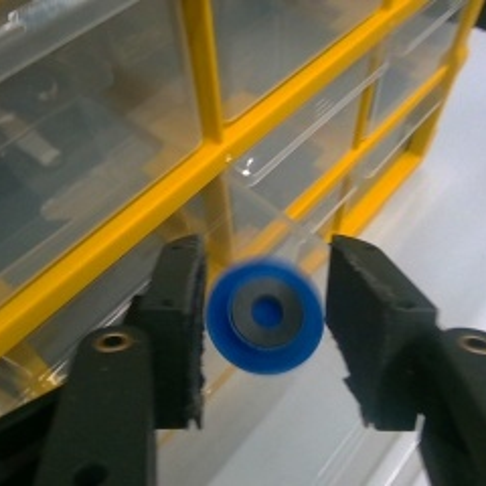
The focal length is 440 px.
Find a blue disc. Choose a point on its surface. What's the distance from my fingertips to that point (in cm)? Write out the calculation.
Where the fingertips would meet: pixel (266, 272), depth ≈ 11.4 cm
Blue disc: pixel (262, 316), depth ≈ 8.9 cm
Ahead = object depth - fingertip depth = 8.9 - 11.4 = -2.5 cm
Right of the fingertips ≈ -0.3 cm
Down from the fingertips ≈ 0.7 cm
Straight-line distance = √(ahead² + right² + down²) = √((-2.5)² + (-0.3)² + 0.7²) = 2.6 cm
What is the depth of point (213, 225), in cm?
21.4
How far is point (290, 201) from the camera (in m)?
0.27
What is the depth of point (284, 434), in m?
0.31
